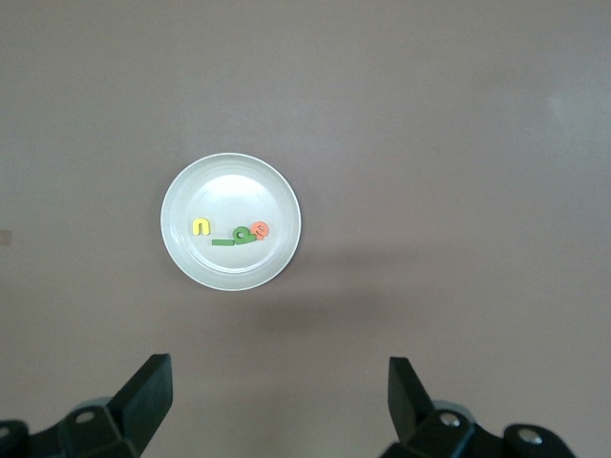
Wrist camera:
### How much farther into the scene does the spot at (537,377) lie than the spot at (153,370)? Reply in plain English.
Behind the spot at (153,370), at a greater camera distance, sits the spot at (537,377), by 18.3 inches.

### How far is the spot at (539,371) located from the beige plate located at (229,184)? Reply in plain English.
The actual distance between the spot at (539,371) and the beige plate located at (229,184) is close to 22.8 inches.

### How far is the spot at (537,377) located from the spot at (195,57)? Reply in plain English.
The vector from the spot at (537,377) to the spot at (195,57) has a length of 28.7 inches.

